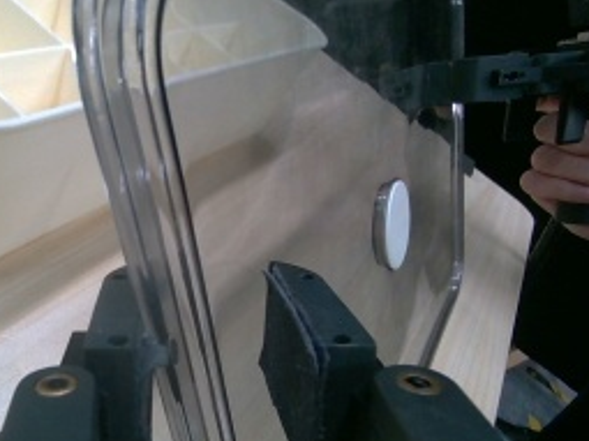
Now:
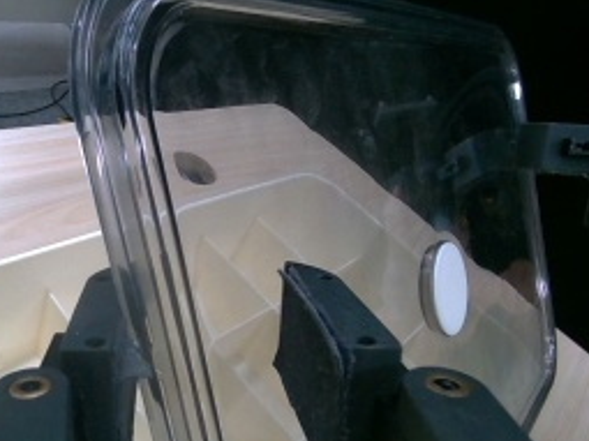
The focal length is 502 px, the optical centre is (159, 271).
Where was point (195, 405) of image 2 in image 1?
moved
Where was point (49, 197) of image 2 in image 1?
out of view
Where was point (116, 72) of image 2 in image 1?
moved
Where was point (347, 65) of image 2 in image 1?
out of view
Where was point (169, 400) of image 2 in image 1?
moved
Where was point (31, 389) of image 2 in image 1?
on the gripper
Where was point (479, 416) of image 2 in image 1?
on the gripper
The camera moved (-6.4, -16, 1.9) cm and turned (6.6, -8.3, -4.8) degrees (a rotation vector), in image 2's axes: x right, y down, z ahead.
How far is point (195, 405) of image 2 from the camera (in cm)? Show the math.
Same point in image 1: it moved, so can't triangulate
Depth by eye ≈ 8.7 cm
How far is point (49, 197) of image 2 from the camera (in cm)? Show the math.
Same point in image 1: out of view, so can't triangulate
Depth by eye ≈ 36.5 cm
